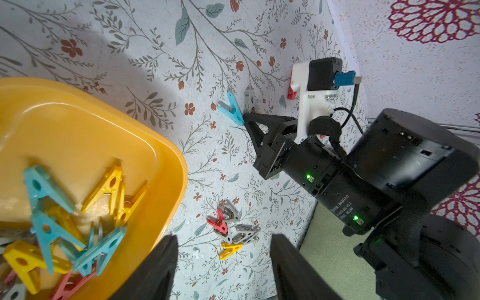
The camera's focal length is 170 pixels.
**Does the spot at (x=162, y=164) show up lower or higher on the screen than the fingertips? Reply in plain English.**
In the photo, the spot at (x=162, y=164) appears higher than the fingertips.

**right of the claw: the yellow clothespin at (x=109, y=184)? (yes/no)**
No

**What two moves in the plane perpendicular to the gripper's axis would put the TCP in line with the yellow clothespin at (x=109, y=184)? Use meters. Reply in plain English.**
The sideways and vertical offset from the gripper's axis to the yellow clothespin at (x=109, y=184) is 0.133m left and 0.031m down.

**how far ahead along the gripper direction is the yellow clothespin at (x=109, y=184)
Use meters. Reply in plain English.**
Ignoring sideways offset, the yellow clothespin at (x=109, y=184) is ahead of the fingertips along the approach axis by 0.089m.

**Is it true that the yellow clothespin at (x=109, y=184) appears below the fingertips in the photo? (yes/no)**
No.

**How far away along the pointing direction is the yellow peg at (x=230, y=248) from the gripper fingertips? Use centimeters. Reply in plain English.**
Looking down the gripper's axis, the fingertips are behind the yellow peg at (x=230, y=248) by 17.1cm.

